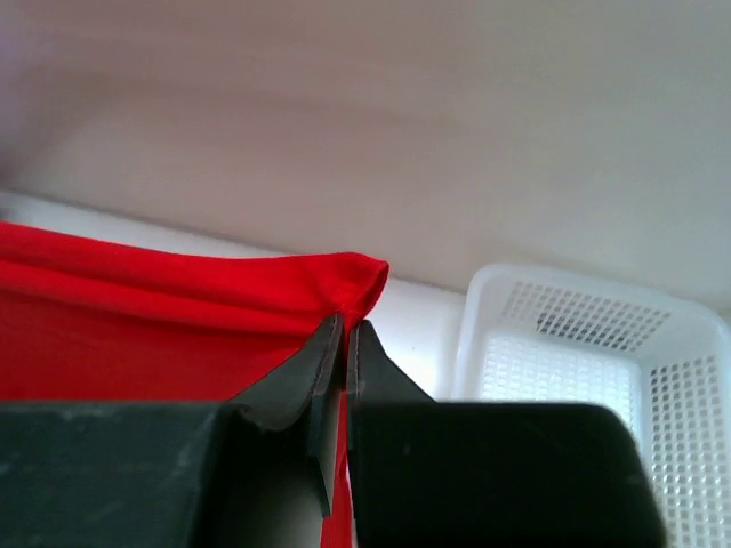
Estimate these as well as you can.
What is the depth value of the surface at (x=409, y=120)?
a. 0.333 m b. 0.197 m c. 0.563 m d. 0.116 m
a
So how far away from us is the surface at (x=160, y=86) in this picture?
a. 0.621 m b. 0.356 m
b
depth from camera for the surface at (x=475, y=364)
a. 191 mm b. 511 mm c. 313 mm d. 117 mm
b
